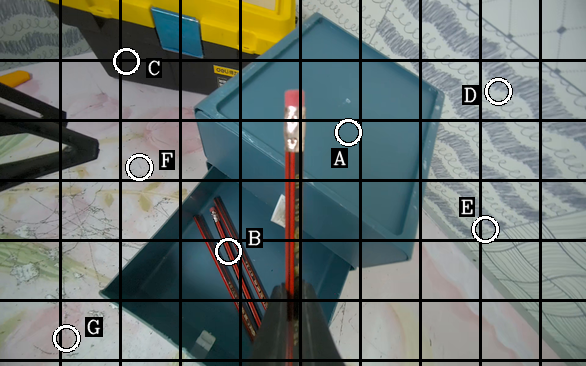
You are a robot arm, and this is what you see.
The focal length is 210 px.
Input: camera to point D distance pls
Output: 30.9 cm
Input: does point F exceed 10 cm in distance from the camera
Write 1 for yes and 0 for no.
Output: 1
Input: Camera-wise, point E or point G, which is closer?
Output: Point G
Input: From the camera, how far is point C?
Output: 37.0 cm
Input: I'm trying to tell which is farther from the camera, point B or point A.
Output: Point B
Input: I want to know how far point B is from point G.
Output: 21.3 cm
